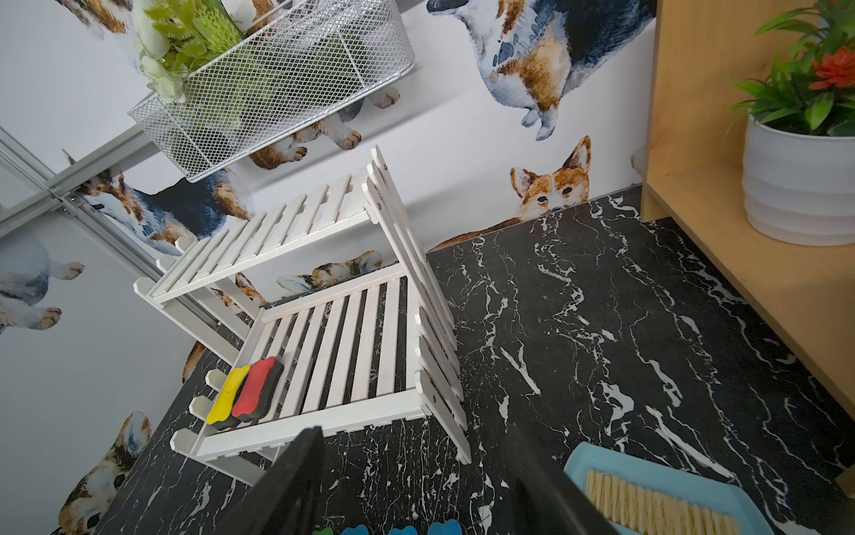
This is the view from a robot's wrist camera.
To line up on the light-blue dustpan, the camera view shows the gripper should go down.
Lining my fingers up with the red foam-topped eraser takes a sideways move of nineteen centimetres left.
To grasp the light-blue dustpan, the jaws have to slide right.
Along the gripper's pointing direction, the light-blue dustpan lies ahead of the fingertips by nine centimetres.
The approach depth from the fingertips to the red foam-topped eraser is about eighteen centimetres.
